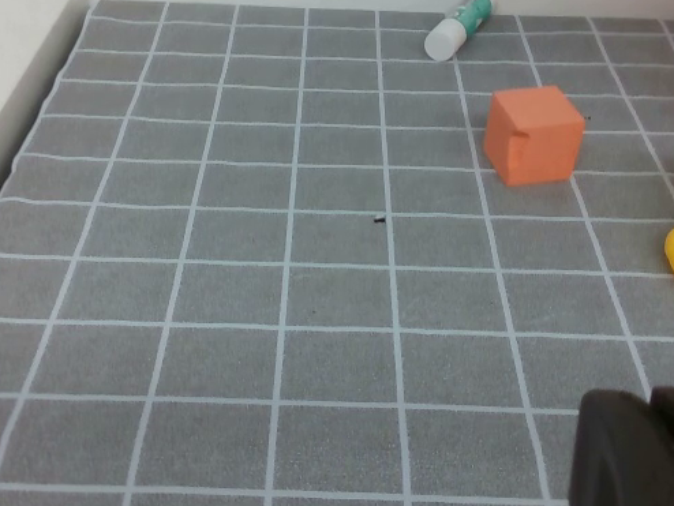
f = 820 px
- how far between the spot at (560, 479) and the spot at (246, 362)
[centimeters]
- About 13.3 cm, straight-line.
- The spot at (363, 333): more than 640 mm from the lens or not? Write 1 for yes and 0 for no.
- 0
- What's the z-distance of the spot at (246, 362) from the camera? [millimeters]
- Somewhere near 350 mm.
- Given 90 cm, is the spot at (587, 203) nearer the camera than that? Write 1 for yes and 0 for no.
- 1
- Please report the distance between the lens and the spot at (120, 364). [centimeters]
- About 34.7 cm.
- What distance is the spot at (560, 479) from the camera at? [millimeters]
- Around 312 mm.
